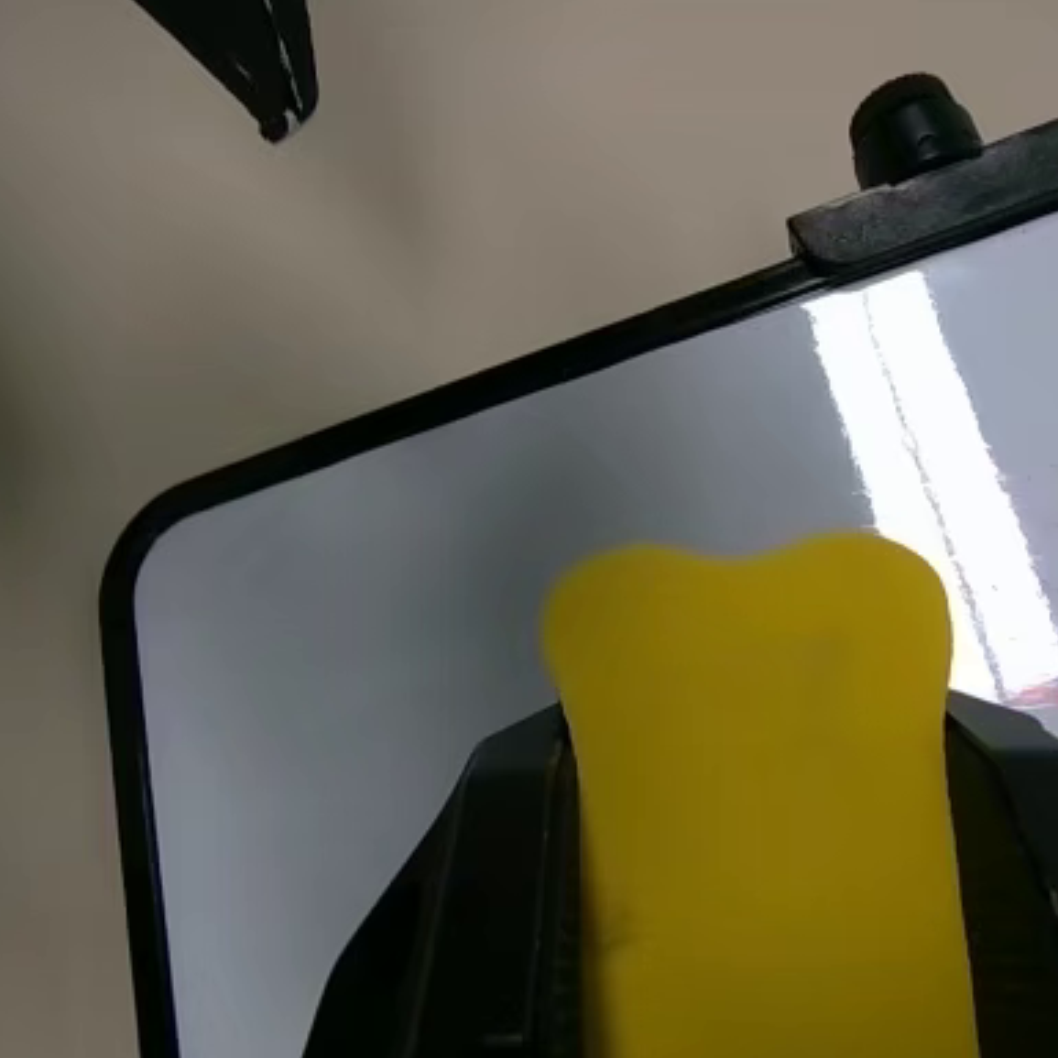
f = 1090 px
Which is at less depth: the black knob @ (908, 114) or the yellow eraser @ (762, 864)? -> the yellow eraser
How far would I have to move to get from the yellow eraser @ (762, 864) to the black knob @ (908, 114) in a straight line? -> 0.086 meters
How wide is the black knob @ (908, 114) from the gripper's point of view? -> 0.013 meters
